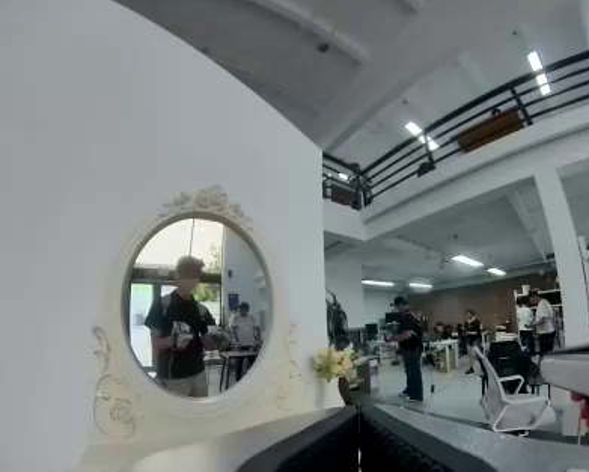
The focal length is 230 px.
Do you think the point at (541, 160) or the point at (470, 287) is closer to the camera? The point at (541, 160) sits closer.
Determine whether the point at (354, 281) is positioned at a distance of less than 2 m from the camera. No.
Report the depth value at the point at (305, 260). The point at (305, 260) sits about 0.92 m away.
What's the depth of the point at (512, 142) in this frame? It's about 1.53 m away.
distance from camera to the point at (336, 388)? Looks like 0.69 m.
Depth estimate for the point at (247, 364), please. That's 0.68 m.
